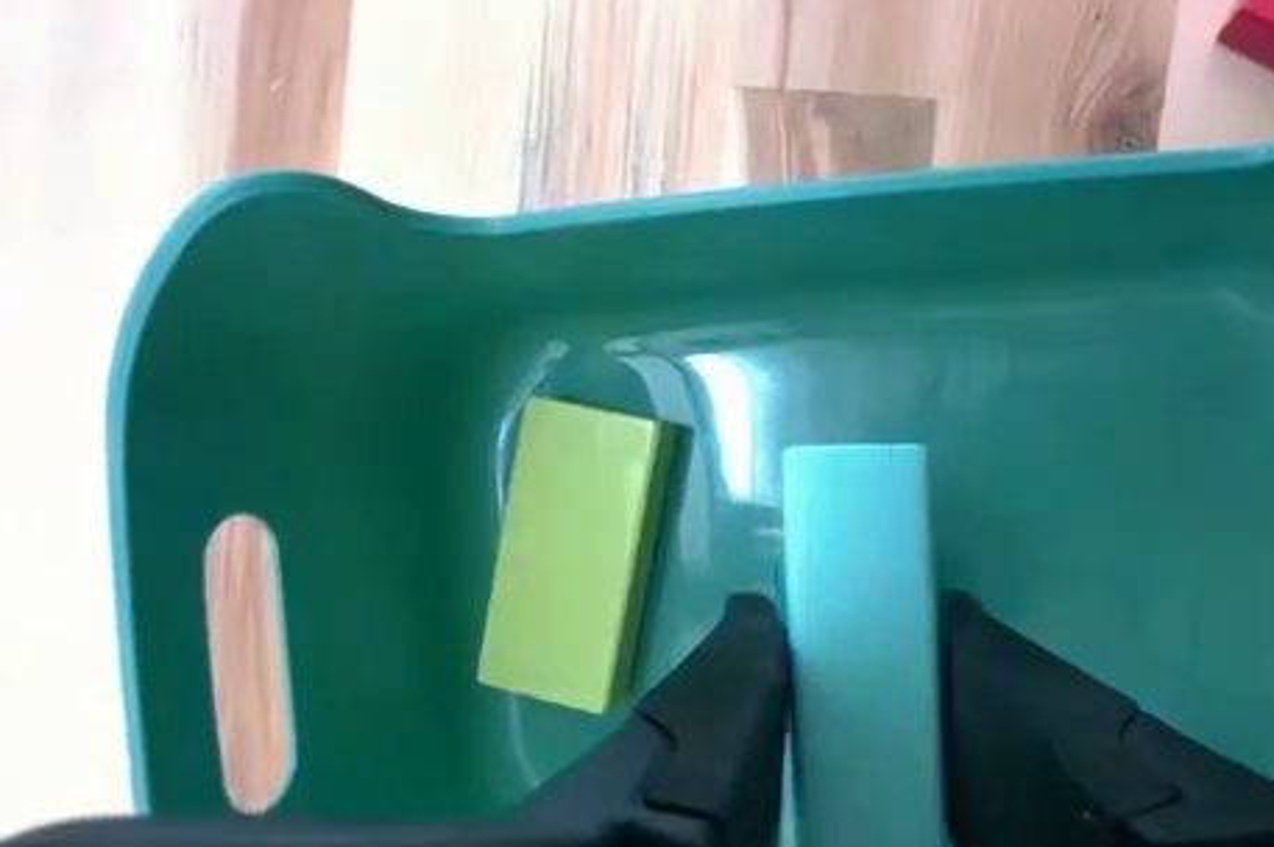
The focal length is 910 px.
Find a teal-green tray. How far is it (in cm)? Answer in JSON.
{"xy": [701, 213], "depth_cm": 13.8}
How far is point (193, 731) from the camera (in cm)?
13.3
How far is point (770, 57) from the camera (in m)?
0.19
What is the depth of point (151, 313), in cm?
12.2
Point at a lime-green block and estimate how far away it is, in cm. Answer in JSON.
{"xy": [575, 555], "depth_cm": 17.8}
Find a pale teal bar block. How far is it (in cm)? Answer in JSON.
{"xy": [860, 578], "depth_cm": 9.3}
